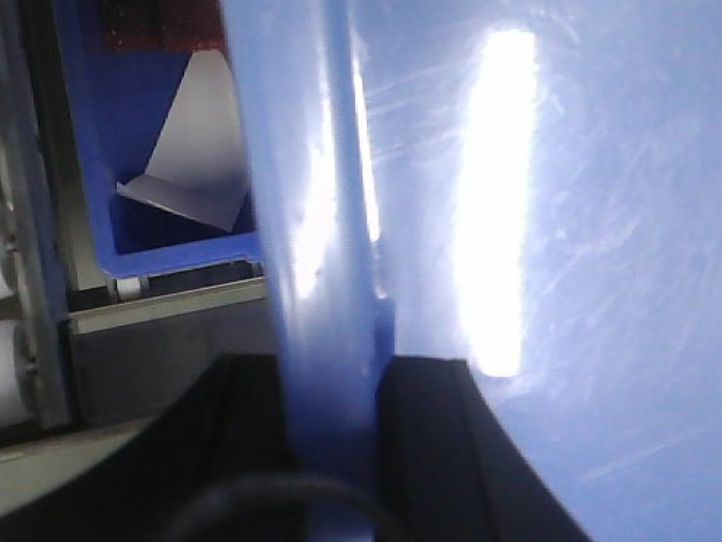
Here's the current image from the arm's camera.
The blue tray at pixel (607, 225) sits 5.7in from the camera.
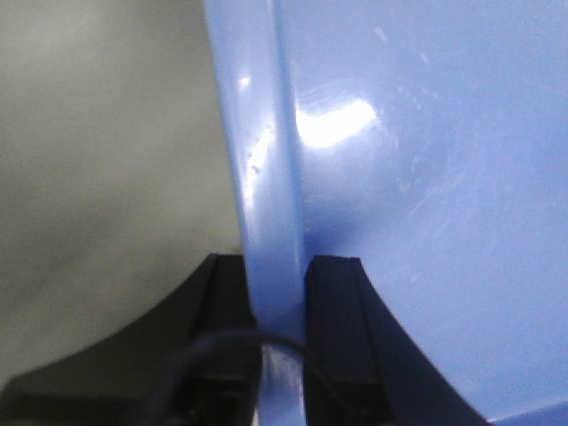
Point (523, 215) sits 6.0in from the camera.
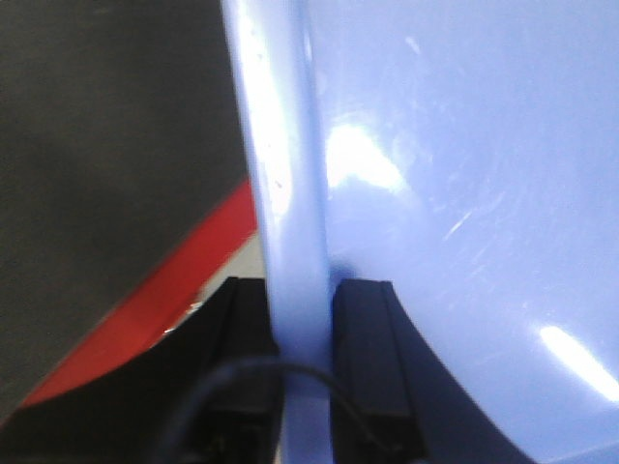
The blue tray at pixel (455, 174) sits 5.5in from the camera.
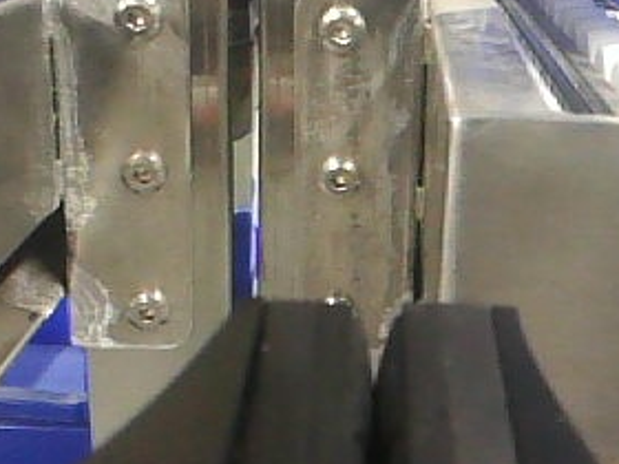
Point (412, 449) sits 3.4in from the camera.
